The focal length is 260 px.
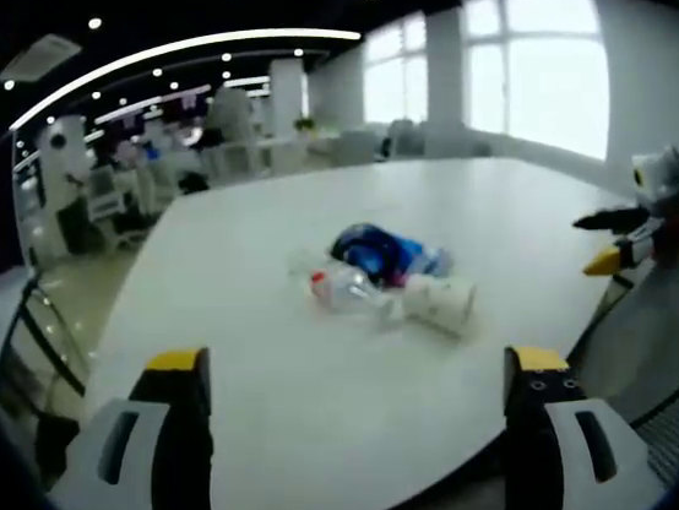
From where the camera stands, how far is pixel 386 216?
666 mm

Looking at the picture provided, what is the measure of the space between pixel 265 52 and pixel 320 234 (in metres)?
5.41

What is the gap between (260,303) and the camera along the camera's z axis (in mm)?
379

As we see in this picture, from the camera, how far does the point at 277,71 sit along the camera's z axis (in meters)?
4.61

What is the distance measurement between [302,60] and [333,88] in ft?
3.61

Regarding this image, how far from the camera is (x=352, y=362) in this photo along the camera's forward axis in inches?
11.13

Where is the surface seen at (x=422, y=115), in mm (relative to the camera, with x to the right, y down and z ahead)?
(1164, -1979, 3197)

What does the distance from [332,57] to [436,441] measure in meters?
6.53

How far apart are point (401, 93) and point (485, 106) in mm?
1623

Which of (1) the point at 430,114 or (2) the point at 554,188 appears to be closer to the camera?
(2) the point at 554,188

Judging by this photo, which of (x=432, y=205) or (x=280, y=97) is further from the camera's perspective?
(x=280, y=97)

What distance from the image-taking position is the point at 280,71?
463.3 cm

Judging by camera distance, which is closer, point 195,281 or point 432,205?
point 195,281

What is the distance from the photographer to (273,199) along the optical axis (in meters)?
0.84

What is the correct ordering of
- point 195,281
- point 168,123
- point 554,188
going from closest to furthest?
point 195,281
point 554,188
point 168,123

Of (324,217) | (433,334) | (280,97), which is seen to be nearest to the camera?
(433,334)

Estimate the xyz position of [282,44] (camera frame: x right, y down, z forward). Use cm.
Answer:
(-124.4, -425.5, 394.2)

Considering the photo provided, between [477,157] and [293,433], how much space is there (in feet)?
10.26

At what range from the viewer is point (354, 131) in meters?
1.69

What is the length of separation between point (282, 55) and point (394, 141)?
14.312ft

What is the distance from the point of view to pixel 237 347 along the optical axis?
0.30 m

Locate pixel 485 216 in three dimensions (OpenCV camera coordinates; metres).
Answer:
(0.410, -0.106, 0.643)

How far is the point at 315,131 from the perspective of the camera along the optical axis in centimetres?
339.7
